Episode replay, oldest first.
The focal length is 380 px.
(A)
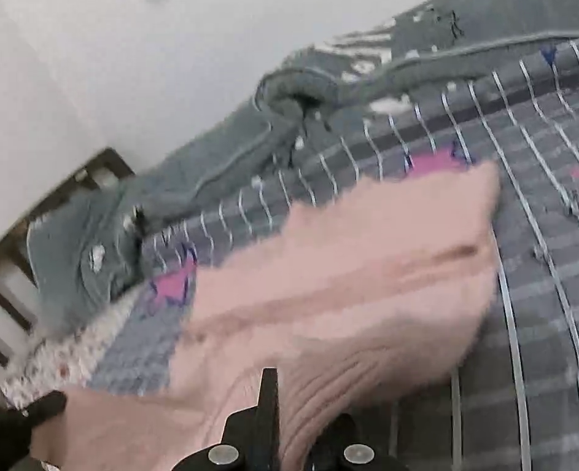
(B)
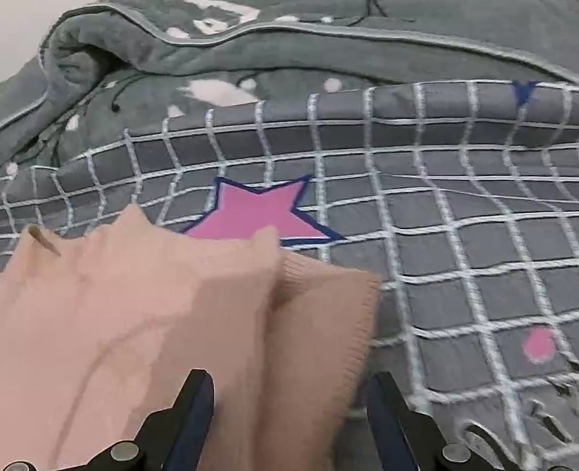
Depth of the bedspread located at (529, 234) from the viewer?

About 211 millimetres

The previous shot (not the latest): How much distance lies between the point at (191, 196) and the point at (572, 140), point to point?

About 653 millimetres

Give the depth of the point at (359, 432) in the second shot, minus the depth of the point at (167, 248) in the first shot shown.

-594 millimetres

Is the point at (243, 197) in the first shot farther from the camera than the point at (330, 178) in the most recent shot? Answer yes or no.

Yes

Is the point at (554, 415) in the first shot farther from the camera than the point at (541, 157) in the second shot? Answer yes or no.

No

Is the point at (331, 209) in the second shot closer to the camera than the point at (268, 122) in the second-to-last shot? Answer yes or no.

Yes

